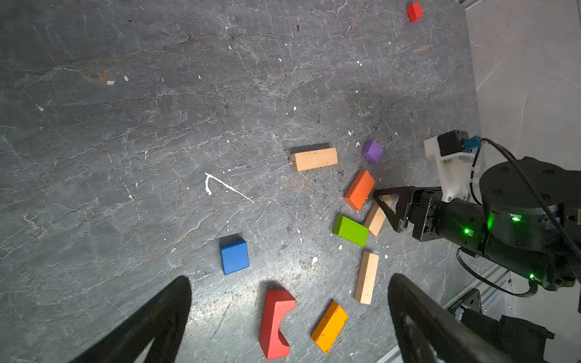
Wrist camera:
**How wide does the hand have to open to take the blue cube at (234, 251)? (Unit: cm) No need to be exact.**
Approximately 3 centimetres.

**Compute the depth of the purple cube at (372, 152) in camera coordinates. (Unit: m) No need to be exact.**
The purple cube at (372, 152) sits about 0.36 metres away.

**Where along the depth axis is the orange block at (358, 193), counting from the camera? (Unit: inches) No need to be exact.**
The orange block at (358, 193) sits about 13 inches away.

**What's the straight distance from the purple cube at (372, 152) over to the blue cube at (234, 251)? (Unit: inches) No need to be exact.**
Best guess: 11 inches.

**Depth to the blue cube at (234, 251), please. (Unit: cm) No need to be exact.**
It's roughly 24 centimetres from the lens.

